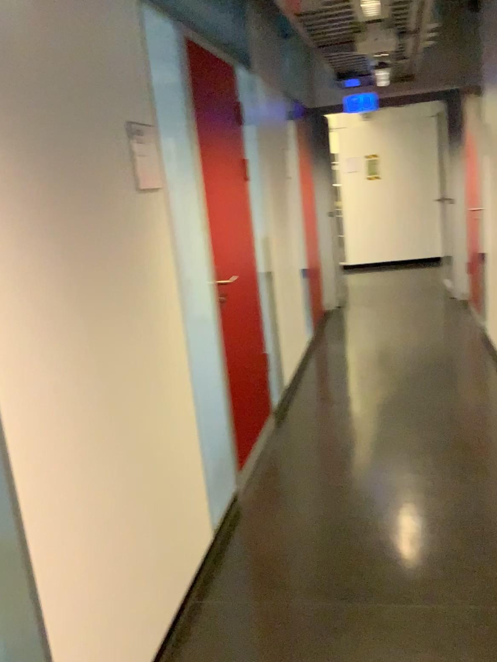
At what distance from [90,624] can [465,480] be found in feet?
6.68

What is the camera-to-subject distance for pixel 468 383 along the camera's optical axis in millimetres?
4570

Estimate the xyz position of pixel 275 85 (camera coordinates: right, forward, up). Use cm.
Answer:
(19, 489, 173)

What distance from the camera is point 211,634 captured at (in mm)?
2291

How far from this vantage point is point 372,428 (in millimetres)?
3976

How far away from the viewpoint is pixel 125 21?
2.32 meters

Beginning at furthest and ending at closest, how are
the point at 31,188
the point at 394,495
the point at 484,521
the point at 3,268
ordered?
the point at 394,495 > the point at 484,521 > the point at 31,188 > the point at 3,268

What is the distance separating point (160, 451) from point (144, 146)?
106cm

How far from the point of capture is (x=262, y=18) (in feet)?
15.1

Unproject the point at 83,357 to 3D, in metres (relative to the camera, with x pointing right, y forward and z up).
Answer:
(-0.44, 1.85, -0.07)

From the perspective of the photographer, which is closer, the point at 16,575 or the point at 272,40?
the point at 16,575

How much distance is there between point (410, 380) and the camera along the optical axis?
4.77 meters

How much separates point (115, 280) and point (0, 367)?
27.6 inches

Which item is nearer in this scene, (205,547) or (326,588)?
(326,588)

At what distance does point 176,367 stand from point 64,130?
1.06 meters

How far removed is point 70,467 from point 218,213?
198cm

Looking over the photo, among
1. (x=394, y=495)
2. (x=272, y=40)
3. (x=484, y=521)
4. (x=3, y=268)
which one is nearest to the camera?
(x=3, y=268)

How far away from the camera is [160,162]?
2566 millimetres

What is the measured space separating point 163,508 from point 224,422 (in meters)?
0.93

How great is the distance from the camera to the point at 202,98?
325 centimetres

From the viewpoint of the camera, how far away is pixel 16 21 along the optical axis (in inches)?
63.5

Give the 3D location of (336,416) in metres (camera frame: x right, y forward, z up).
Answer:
(0.55, 4.26, -0.53)

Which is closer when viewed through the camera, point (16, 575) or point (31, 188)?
point (16, 575)
